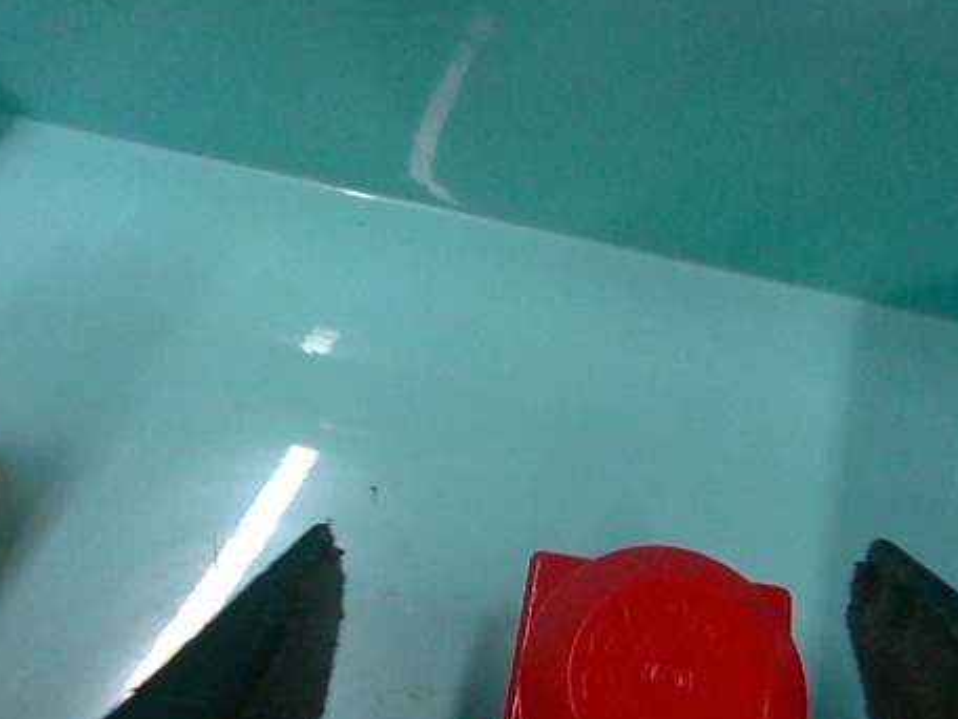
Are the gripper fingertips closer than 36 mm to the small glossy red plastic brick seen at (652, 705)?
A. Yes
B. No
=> A
